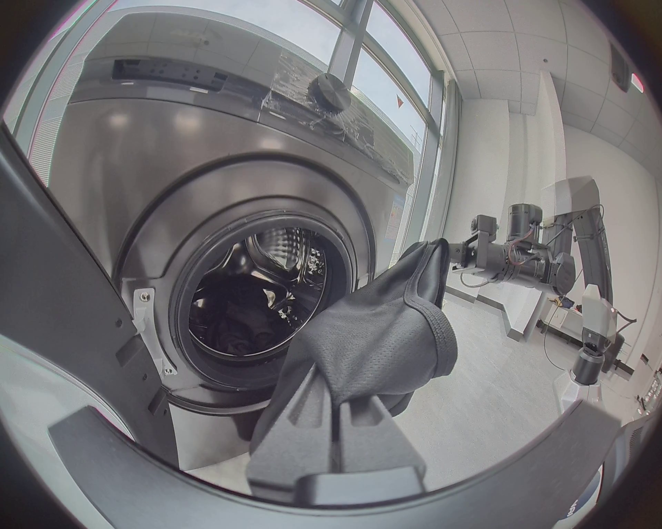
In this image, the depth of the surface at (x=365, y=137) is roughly 24.5 centimeters.
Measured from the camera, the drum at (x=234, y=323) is 39.0 centimeters away.
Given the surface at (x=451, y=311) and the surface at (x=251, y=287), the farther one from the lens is the surface at (x=451, y=311).
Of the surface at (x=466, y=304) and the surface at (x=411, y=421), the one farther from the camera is the surface at (x=466, y=304).
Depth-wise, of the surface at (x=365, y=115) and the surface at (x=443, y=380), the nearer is the surface at (x=365, y=115).
